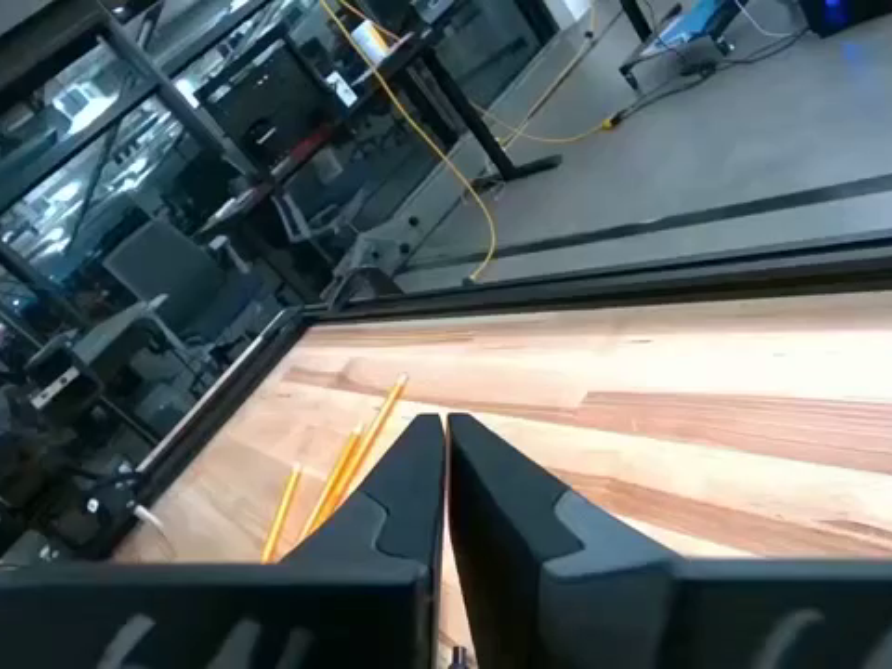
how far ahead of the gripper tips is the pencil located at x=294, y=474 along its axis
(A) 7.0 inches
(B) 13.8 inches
B

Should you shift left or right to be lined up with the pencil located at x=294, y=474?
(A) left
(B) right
A

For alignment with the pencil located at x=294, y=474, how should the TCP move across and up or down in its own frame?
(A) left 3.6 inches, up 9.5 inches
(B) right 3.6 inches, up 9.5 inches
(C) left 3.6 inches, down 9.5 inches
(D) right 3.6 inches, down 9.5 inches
C

